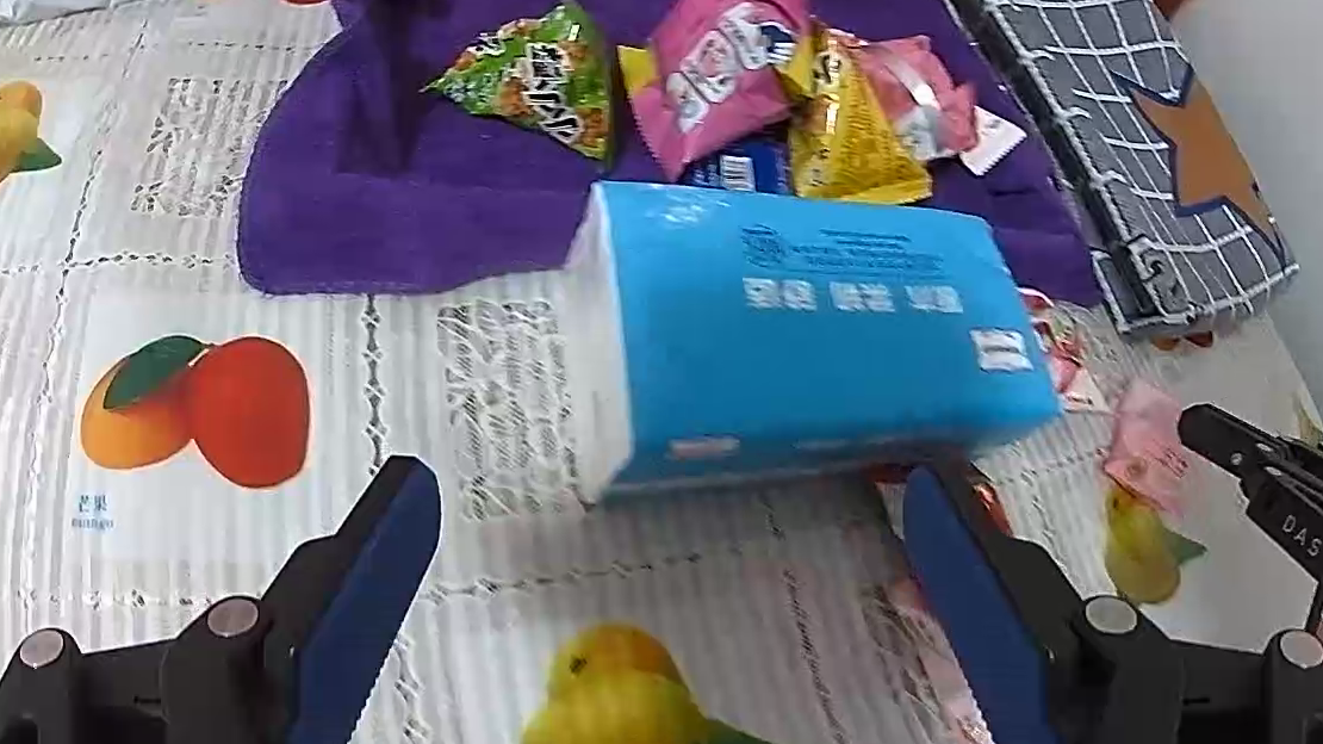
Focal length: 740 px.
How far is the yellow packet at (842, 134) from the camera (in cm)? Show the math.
True size: about 4.8 cm
Edges: (790, 168), (881, 109)
Size in pixels = sqrt((881 - 790)^2 + (168 - 109)^2) = 108 px
Distance from the camera = focal length * true size / size in pixels = 740 * 4.8 / 108 = 32.9 cm
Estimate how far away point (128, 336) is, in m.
0.20
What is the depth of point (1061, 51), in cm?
46.0
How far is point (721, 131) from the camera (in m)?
0.28
